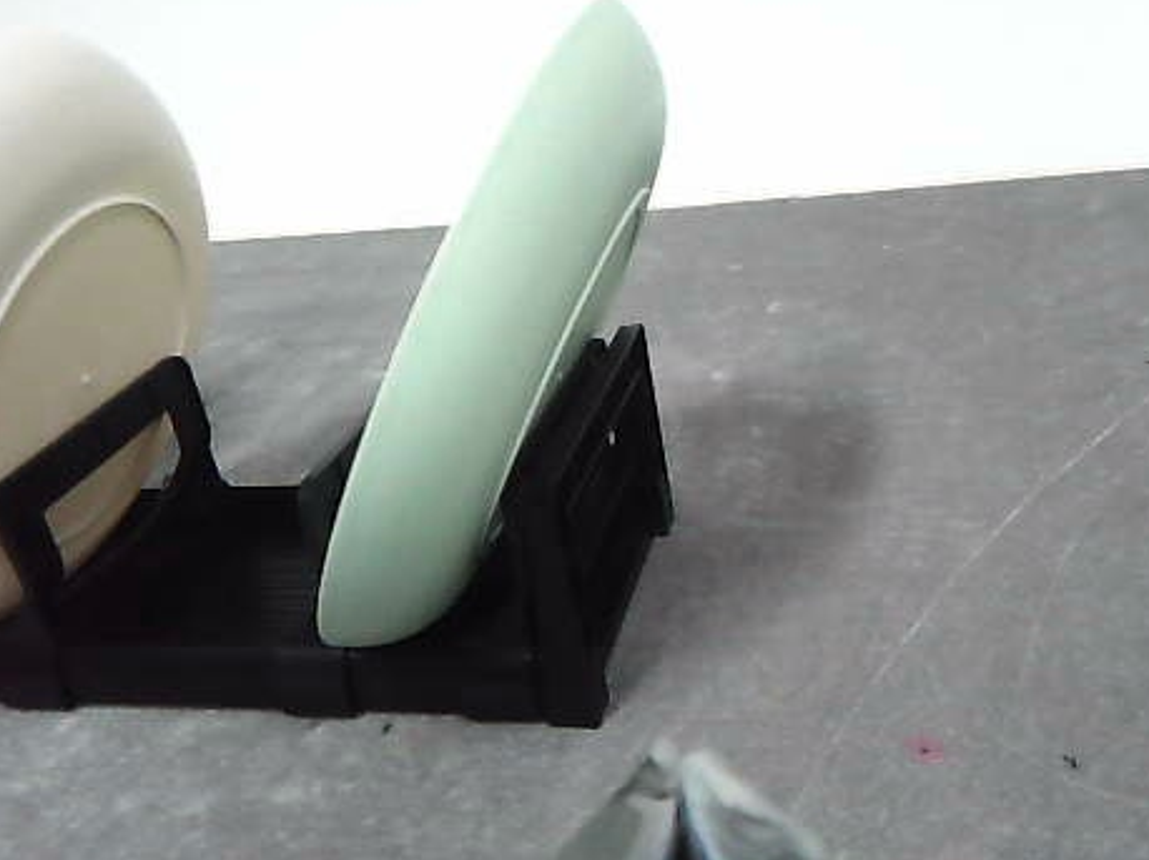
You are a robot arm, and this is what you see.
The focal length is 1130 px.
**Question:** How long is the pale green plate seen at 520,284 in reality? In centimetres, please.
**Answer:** I'd say 17.3 cm.

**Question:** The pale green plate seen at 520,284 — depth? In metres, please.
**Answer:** Approximately 0.246 m.

